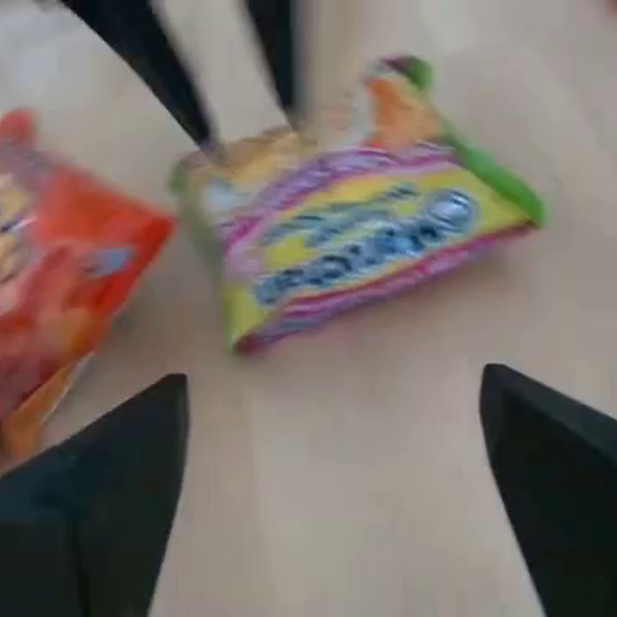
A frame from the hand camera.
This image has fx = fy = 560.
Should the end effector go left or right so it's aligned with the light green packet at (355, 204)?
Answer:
Right
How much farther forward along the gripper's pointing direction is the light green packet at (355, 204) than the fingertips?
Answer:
Around 14.0 cm
